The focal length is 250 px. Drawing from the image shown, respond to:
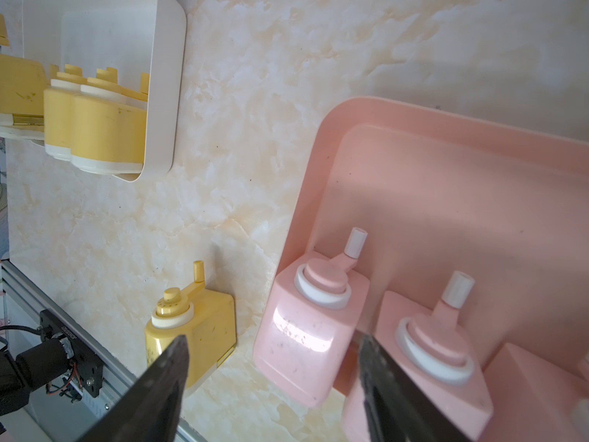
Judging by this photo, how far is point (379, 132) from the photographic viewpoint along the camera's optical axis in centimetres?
18.7

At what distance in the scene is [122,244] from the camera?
0.330m

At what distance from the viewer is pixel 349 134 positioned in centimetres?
19.6

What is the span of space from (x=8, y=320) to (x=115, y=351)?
1.486 ft

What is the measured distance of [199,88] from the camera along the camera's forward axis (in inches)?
9.66

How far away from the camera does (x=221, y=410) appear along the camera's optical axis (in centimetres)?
29.7

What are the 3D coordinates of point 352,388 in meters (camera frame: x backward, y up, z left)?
(-0.149, -0.090, -0.032)

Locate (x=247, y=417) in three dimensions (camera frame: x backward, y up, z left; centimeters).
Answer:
(-28.2, -20.6, 5.5)

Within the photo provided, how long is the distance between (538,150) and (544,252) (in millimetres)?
60

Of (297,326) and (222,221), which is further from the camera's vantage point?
(222,221)

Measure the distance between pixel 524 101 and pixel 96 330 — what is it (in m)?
0.573

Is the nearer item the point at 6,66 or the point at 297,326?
the point at 297,326

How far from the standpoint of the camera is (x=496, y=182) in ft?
0.548

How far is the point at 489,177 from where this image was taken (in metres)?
0.168

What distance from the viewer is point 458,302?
6.59 inches

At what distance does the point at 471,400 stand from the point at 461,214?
0.335 ft

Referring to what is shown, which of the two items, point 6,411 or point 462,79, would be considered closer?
point 462,79
